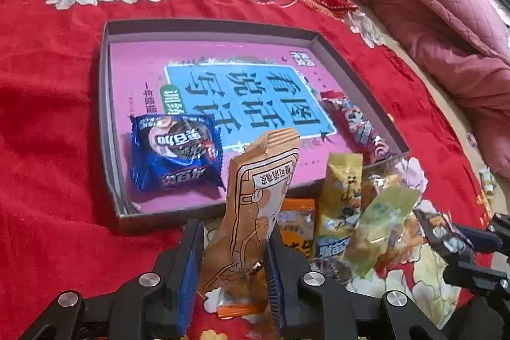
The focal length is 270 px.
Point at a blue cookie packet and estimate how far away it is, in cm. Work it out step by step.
Position in the image: (174, 157)
Edges: (130, 155), (222, 153)
Apparent size = sqrt((222 - 130)^2 + (155 - 153)^2) = 92 px
Actual size ≈ 6.8 cm
Distance from the camera = focal length * actual size / apparent size = 270 * 6.8 / 92 = 20.0 cm
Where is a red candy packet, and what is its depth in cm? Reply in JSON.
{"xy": [355, 126], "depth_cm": 27.9}
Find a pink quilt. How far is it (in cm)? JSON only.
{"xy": [439, 31], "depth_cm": 54.5}
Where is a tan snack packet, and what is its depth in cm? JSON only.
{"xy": [256, 208], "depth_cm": 8.6}
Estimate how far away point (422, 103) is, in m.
0.425
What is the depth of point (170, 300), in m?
0.073
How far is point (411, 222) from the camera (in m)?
0.218
